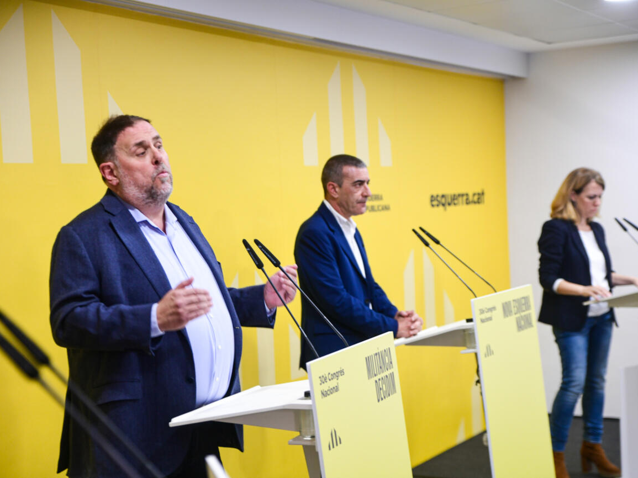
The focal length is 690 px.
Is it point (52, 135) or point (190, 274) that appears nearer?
point (190, 274)

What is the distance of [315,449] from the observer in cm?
202

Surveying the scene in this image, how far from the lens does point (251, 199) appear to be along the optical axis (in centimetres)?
374

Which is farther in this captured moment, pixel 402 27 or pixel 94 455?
pixel 402 27

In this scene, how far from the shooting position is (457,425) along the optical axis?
550 centimetres

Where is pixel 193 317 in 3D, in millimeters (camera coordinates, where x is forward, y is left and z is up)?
(1847, 336, -209)

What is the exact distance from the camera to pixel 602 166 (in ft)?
19.1

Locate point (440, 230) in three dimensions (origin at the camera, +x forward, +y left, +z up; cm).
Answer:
(529, -93, 7)

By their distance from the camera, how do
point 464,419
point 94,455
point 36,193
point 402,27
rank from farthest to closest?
point 464,419 → point 402,27 → point 36,193 → point 94,455

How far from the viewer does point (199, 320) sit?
7.27ft

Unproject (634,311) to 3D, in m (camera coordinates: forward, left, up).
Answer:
(5.74, -2.60, -0.60)

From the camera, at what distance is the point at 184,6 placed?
10.5ft

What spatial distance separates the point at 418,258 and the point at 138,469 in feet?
10.6

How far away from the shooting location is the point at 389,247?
15.5 ft

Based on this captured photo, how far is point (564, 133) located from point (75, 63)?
4.39 metres

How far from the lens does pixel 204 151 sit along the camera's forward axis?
347cm

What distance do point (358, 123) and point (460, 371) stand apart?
7.43ft

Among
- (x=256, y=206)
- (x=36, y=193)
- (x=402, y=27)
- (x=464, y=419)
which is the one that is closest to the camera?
(x=36, y=193)

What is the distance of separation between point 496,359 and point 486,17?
8.25 ft

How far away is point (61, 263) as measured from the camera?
2.01m

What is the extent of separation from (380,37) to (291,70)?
31.4 inches

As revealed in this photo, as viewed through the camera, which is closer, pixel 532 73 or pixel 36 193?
pixel 36 193

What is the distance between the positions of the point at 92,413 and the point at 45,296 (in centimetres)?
87
